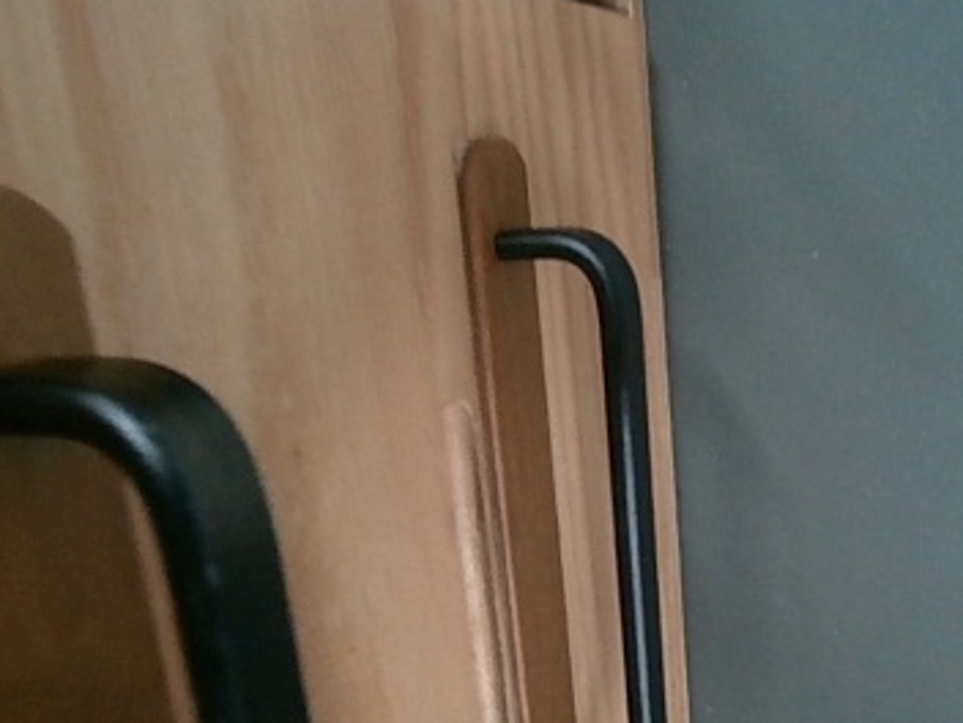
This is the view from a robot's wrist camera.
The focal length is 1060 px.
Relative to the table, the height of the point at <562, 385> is 4.2 inches.
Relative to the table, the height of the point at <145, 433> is 11.1 inches.
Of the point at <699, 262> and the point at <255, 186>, the point at <255, 186> is higher.
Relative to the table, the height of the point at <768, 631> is 0.0 inches.
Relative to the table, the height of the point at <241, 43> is 8.5 inches.
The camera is 14.4 inches above the table.
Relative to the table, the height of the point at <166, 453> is 11.0 inches.
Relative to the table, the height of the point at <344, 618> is 8.5 inches.
